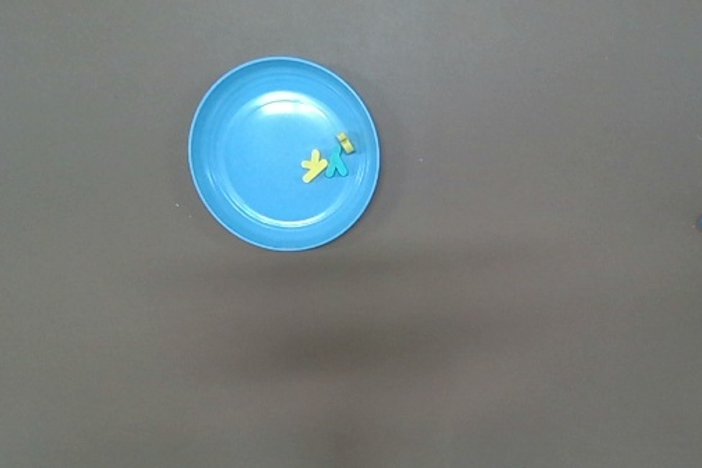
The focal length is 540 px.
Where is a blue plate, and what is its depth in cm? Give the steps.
Location: (276, 110)
Opposite edges: (283, 57), (283, 249)
Apparent span = 249 - 57 = 192 px
Physical span ~ 19.8 cm
Depth = focal length * physical span / apparent span = 540 * 19.8 / 192 = 55.7 cm
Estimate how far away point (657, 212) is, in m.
0.613
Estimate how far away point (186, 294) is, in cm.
61.9
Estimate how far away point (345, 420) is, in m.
0.670
